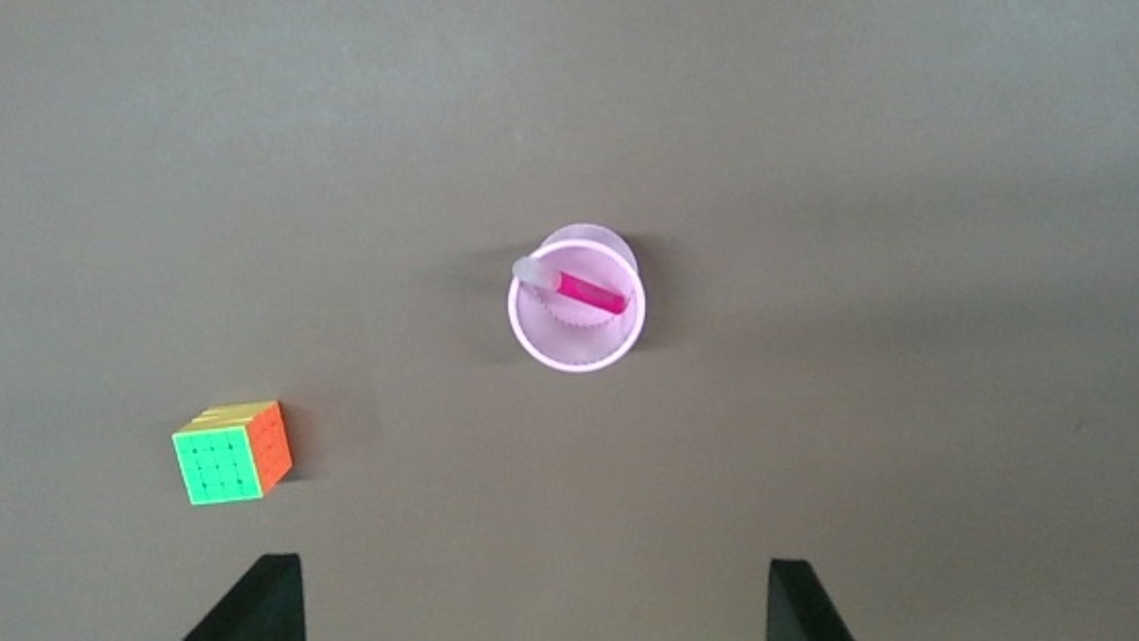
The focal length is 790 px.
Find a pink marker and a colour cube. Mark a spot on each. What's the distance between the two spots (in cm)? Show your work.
Pink marker: pixel (527, 268), depth: about 50.5 cm
Colour cube: pixel (233, 452), depth: about 59.9 cm
Difference in the image plane: about 26.7 cm
Depth difference = 59.9 - 50.5 = 9.4 cm
Straight-line distance = sqrt(difference in the image plane^2 + depth difference^2) = sqrt(26.7^2 + 9.4^2) = 28.3 cm
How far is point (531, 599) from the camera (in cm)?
68.5
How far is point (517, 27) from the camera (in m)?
0.57
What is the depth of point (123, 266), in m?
0.63
